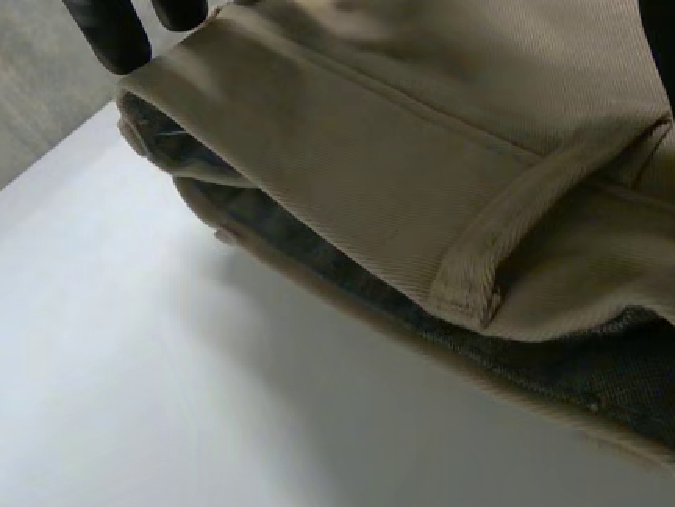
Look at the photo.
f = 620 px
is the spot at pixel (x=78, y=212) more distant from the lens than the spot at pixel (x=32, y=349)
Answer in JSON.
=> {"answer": true}
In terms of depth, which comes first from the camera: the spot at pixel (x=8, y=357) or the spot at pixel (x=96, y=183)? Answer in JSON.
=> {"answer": "spot at pixel (x=8, y=357)"}
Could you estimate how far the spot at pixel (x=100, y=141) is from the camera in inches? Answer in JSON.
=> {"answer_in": 21.7}
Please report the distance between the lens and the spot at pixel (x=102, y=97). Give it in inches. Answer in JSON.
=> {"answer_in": 23.3}
